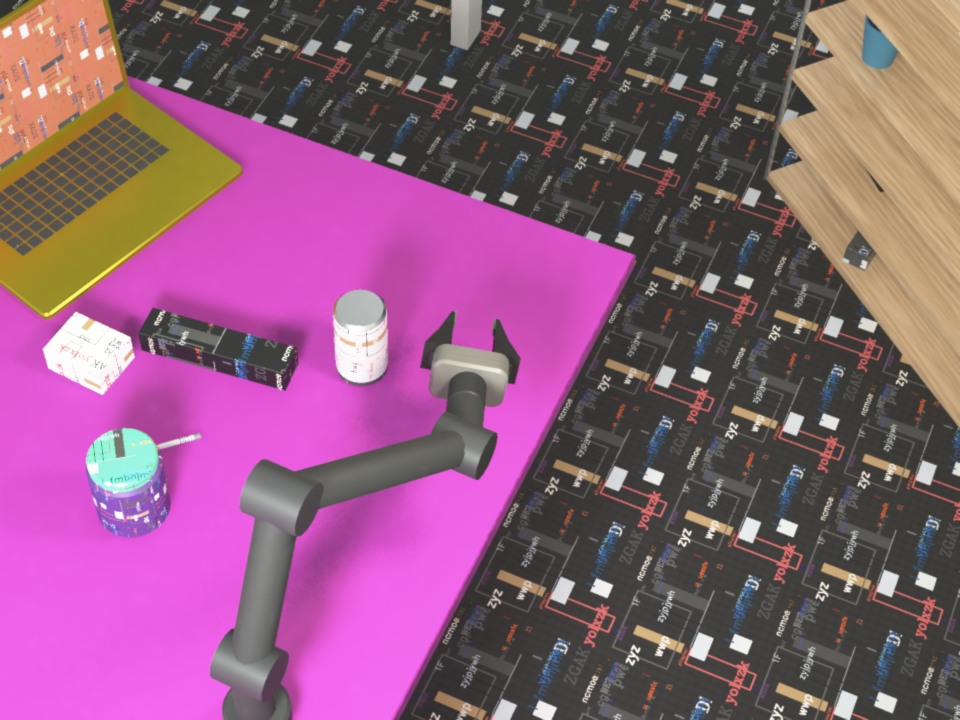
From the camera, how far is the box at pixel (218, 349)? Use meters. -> Approximately 2.15 m.
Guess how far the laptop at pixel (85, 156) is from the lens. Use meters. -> Approximately 2.38 m.
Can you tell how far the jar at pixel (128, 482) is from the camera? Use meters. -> Approximately 1.94 m.
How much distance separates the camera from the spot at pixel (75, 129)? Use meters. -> Approximately 2.41 m.
